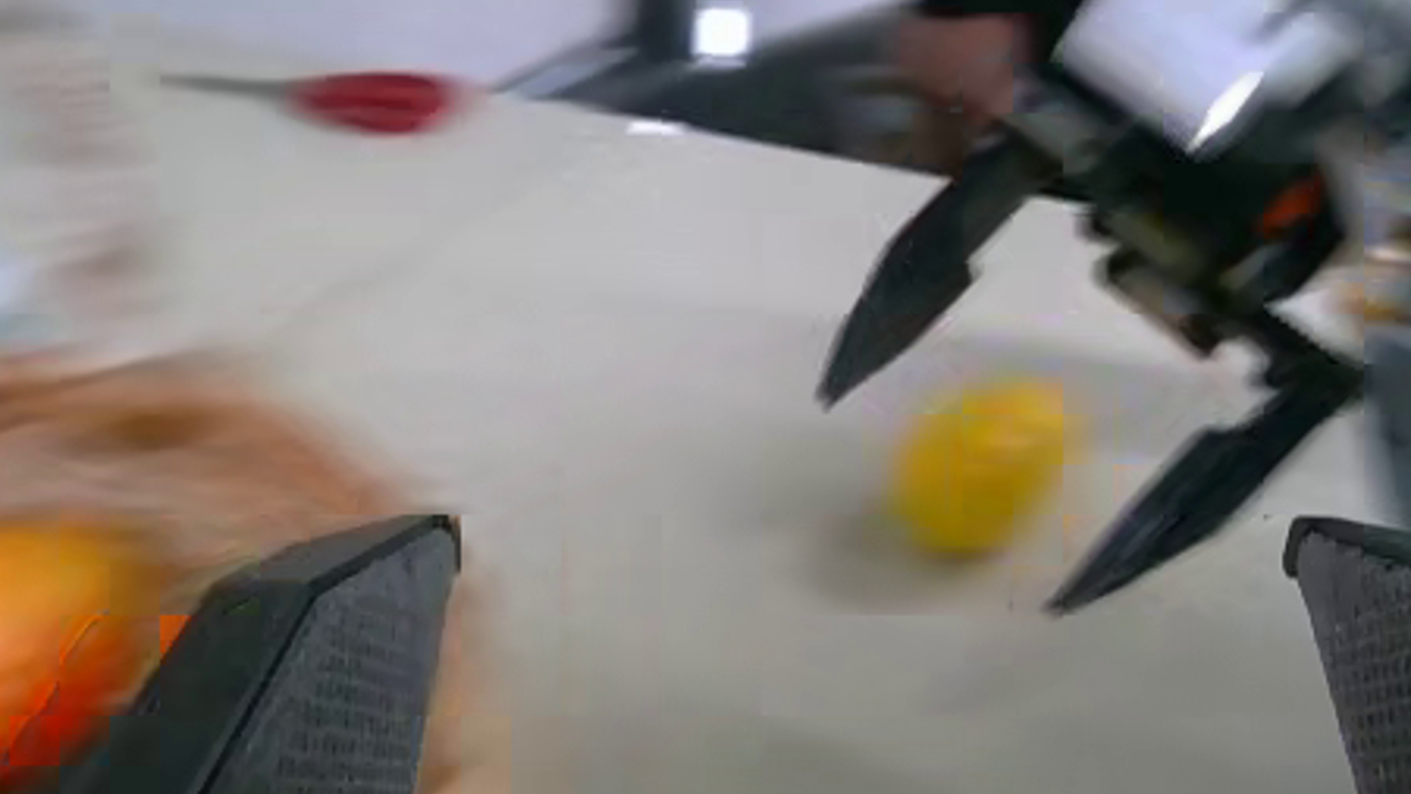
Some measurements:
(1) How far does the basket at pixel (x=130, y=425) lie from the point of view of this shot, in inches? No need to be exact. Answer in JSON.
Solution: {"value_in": 9}
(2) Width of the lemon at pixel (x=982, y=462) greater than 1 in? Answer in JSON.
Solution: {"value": true}
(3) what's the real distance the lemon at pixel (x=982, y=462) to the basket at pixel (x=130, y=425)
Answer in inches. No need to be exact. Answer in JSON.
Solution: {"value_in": 9}
